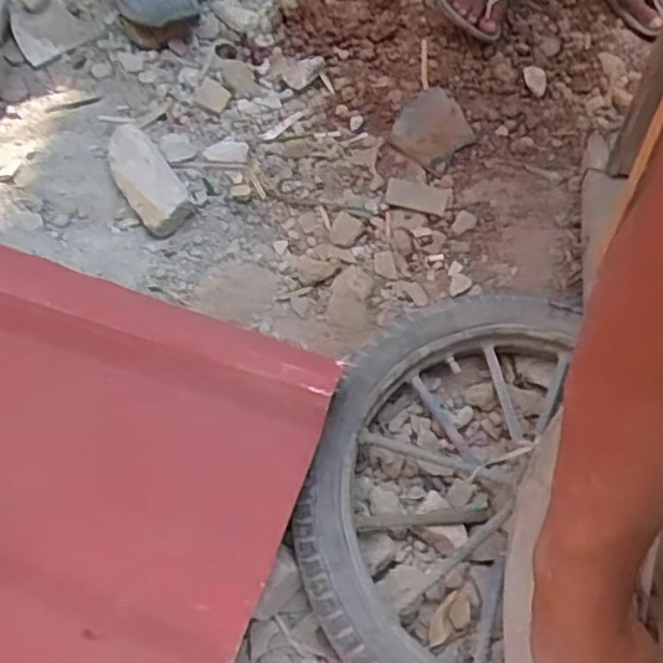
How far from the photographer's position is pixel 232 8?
1.298m

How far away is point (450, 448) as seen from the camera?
927 millimetres

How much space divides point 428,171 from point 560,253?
9.36 inches

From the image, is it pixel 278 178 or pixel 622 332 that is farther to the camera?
pixel 278 178

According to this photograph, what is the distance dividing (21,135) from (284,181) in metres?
0.439

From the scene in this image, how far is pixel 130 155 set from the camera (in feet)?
3.475

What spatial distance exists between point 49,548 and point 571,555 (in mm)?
610

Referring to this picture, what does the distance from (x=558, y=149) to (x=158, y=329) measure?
728 millimetres

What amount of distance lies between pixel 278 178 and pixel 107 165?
27.3 centimetres

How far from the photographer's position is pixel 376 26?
1.237 metres

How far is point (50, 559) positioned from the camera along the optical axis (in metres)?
0.756

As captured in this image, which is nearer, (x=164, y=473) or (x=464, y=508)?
(x=164, y=473)

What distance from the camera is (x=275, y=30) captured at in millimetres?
1272

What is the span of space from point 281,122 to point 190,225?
0.257 meters

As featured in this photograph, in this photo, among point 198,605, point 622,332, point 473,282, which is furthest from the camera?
point 473,282

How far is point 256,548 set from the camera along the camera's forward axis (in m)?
0.730

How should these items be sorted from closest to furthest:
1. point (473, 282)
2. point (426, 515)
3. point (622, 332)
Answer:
point (622, 332) → point (426, 515) → point (473, 282)

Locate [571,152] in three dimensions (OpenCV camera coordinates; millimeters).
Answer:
(393, -294, 1162)

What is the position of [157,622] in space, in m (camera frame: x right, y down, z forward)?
(-0.175, 0.291, 0.710)

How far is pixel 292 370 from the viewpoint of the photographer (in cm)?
79.5

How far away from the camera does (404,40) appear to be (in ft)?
4.038

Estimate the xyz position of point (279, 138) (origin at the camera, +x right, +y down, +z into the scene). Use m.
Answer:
(-0.085, -0.320, 1.176)
